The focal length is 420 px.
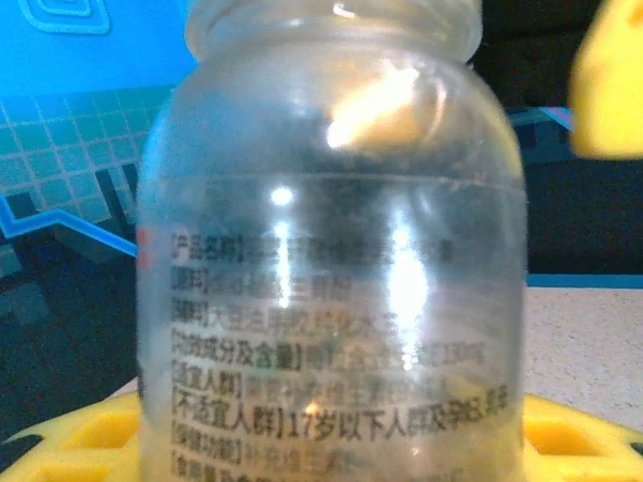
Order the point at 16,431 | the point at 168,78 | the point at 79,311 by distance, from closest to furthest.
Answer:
the point at 16,431
the point at 79,311
the point at 168,78

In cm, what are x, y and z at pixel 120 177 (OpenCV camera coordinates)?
(-29.3, -9.2, 60.9)

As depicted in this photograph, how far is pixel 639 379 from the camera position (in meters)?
0.381

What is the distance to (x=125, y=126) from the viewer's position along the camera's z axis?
24.34 inches

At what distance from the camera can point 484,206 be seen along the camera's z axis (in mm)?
53

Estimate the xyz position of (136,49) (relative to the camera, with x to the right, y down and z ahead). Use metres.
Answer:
(-0.282, -0.291, 0.634)

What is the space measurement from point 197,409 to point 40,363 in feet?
1.903

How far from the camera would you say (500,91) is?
144mm

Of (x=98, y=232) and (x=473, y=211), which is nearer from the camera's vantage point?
(x=473, y=211)

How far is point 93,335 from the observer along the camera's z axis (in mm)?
564

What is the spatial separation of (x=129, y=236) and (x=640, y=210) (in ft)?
2.345

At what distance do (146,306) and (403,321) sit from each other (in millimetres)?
34

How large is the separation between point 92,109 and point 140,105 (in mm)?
78

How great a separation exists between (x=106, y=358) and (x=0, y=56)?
39.8cm

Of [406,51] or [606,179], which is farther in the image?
[606,179]

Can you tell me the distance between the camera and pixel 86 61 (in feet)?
1.878

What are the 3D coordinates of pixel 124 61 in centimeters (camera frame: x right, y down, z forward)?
(-29.3, -26.7, 61.9)

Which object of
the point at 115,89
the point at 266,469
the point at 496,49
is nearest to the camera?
the point at 266,469

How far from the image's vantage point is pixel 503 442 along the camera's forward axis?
0.168 ft

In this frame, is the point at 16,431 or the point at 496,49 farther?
the point at 16,431

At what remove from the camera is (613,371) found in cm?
39.9

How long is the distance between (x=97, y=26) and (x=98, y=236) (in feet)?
0.974

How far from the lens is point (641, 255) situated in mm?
566
